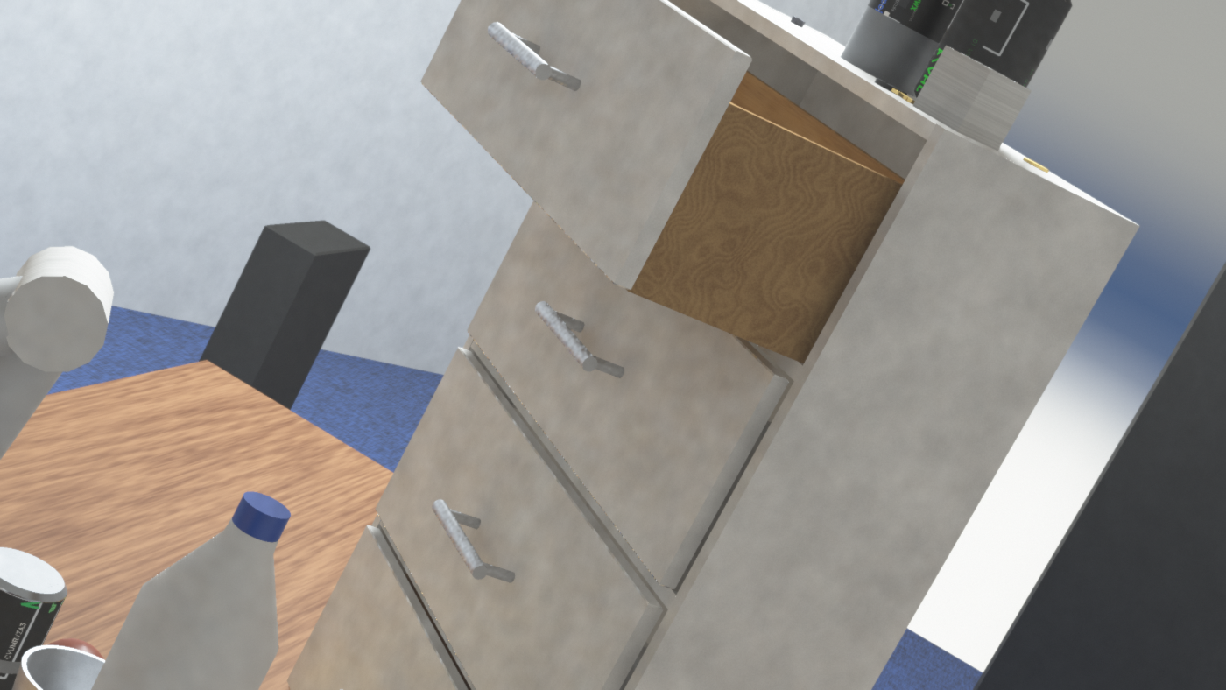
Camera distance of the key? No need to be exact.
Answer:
1.4 meters
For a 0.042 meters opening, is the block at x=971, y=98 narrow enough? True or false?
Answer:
False
